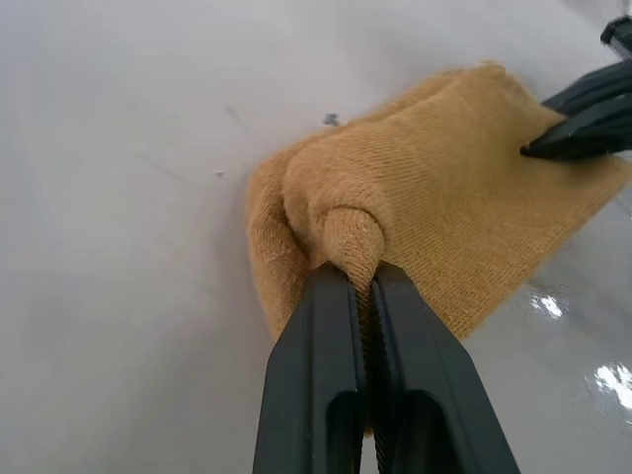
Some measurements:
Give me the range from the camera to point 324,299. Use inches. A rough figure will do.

3

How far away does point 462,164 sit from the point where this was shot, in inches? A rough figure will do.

6

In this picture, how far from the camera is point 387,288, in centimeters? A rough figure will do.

7

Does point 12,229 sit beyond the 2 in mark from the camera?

Yep

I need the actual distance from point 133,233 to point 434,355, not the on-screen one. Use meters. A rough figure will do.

0.08

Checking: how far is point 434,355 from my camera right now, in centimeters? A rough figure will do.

6

